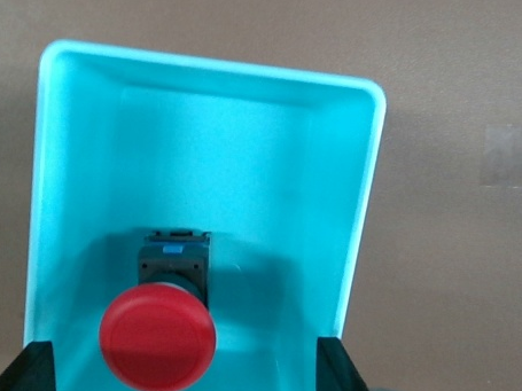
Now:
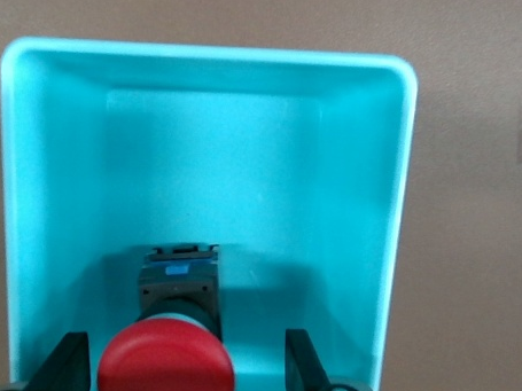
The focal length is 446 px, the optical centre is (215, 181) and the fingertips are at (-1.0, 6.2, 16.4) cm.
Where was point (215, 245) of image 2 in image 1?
[207, 232]
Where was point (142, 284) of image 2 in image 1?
[142, 259]
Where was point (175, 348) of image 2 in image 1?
[169, 310]
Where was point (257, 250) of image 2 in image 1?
[245, 240]
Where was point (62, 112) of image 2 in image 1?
[85, 105]
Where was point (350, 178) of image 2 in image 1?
[328, 184]
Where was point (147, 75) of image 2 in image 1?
[160, 77]
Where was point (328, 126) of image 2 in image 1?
[315, 135]
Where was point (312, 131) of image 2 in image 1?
[301, 138]
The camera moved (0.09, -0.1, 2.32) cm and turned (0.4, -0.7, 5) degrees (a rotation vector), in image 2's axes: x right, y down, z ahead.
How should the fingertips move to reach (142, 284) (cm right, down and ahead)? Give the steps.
Same point in image 1: (142, 259)
Lens distortion: small
Without the rotation = (142, 259) rotated by (-0.4, 0.7, -5) degrees = (155, 268)
Parallax in y = 268 - 284 = -16 px
Pixels from centre = 268 - 181 = 87 px
Depth = (focal length * move down - pixels from centre * move ahead) / parallax = (446 * (-0.1) - 87 * 2.32) / (-16) = (-44.6 - 201.84) / (-16) = -246.44 / (-16) = 15.4 cm
Right of the camera = (x - centre x) * depth / focal length = (142 - 215) * 15.4 / 446 = -2.5 cm
Down from the camera = (y - centre y) * depth / focal length = (284 - 181) * 15.4 / 446 = 3.6 cm
From the fingertips = (right, down, depth) - fingertips = (-2.5, 3.6, 15.4) - (-1.0, 6.2, 16.4) = (-1.5, -2.6, -1.0) cm
Is that point where the fingertips would close? no
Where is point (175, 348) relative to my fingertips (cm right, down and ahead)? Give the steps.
Same point in image 1: (169, 310)
Lens distortion: small
Without the rotation = (169, 310) rotated by (-0.4, 0.7, -5) degrees = (186, 317)
Parallax in y = 317 - 348 = -31 px
Pixels from centre = 317 - 181 = 136 px
Depth = (focal length * move down - pixels from centre * move ahead) / parallax = (446 * (-0.1) - 136 * 2.32) / (-31) = (-44.6 - 315.52) / (-31) = -360.12 / (-31) = 11.6 cm
Right of the camera = (x - centre x) * depth / focal length = (175 - 215) * 11.6 / 446 = -1.0 cm
Down from the camera = (y - centre y) * depth / focal length = (348 - 181) * 11.6 / 446 = 4.3 cm
From the fingertips = (right, down, depth) - fingertips = (-1.0, 4.3, 11.6) - (-1.0, 6.2, 16.4) = (0.0, -1.9, -4.8) cm
Is that point where the fingertips would close? no
